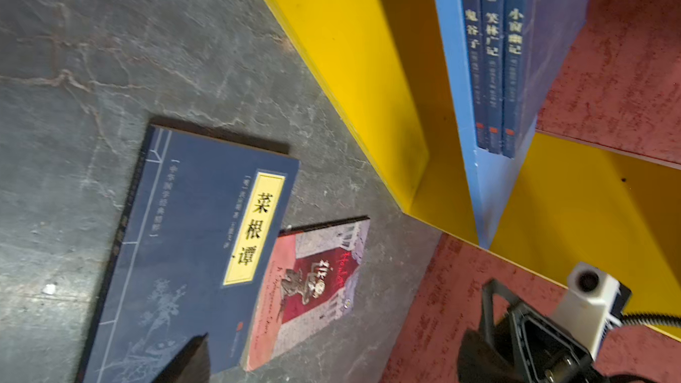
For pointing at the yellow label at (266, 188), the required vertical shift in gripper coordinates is down.
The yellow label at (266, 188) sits 0.201 m from the gripper's fingertips.
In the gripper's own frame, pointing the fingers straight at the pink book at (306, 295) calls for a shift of 0.029 m to the left and 0.225 m down.
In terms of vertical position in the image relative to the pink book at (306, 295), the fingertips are further down.
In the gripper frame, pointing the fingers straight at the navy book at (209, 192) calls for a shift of 0.087 m to the left and 0.042 m down.
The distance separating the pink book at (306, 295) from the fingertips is 0.322 m.
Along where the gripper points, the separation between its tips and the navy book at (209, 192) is 0.148 m.
